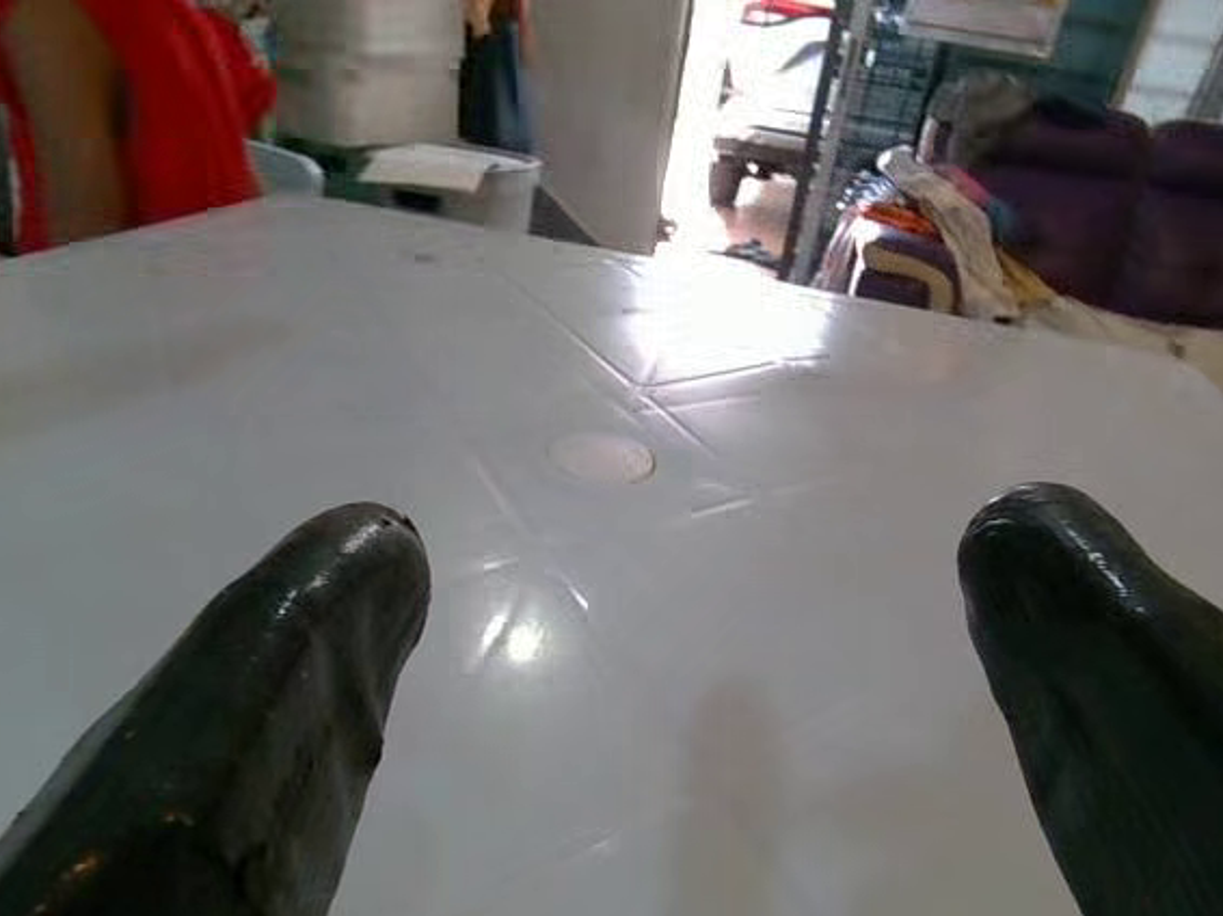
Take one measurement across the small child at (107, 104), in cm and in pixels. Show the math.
Actual size ≈ 24.4 cm
Edge pixels: (11, 126), (262, 69)
Apparent size = √((262 - 11)² + (126 - 69)²) = 257 px
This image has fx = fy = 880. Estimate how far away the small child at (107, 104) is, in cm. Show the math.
Depth = focal length × actual size / apparent size = 880 × 24.4 / 257 = 83.5 cm
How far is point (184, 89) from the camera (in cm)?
83.1
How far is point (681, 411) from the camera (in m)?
0.439
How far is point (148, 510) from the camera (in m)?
0.290
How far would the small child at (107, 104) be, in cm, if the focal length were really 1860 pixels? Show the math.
Depth = focal length × actual size / apparent size = 1860 × 24.4 / 257 = 176.6 cm
